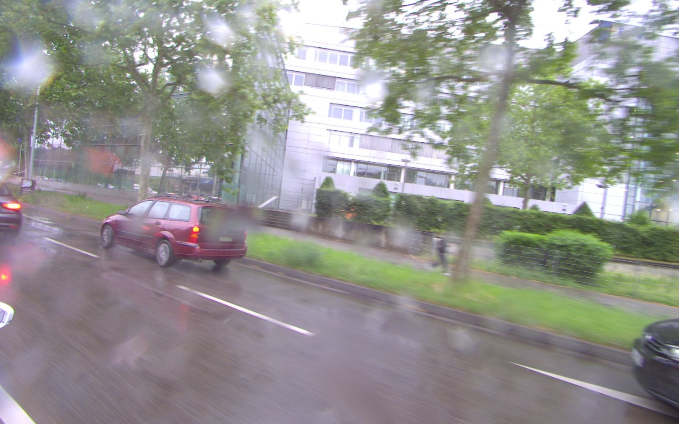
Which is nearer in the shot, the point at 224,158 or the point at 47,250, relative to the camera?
the point at 47,250

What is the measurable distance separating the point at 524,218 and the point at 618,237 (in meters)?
5.68

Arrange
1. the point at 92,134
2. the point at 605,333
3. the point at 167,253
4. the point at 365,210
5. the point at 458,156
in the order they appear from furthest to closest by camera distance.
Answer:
the point at 92,134, the point at 365,210, the point at 458,156, the point at 167,253, the point at 605,333

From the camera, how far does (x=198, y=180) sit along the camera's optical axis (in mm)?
28398

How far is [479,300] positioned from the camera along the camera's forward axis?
7.53 meters

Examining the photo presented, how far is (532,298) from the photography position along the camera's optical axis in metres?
7.95

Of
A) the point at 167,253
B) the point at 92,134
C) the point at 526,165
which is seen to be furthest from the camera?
the point at 526,165

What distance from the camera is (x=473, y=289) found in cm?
821

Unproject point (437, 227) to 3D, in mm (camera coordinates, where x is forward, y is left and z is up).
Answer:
(19417, -5371, -308)

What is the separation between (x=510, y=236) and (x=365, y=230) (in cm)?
748

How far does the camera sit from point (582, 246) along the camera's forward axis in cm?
1415

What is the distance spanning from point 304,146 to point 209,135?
3491cm

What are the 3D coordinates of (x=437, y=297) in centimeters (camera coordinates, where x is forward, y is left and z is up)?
(736, -203, -154)

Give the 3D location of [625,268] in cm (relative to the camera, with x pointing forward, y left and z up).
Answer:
(1875, -1526, -242)

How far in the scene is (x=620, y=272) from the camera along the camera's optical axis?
15.5 metres

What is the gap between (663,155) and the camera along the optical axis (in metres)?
6.83

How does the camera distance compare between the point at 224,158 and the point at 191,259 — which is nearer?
the point at 191,259

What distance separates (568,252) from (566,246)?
25cm

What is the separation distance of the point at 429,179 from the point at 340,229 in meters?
34.8

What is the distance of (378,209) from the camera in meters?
20.3

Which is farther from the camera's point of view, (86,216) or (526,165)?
(526,165)

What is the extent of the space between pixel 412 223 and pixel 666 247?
14.8 meters

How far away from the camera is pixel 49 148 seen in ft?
109
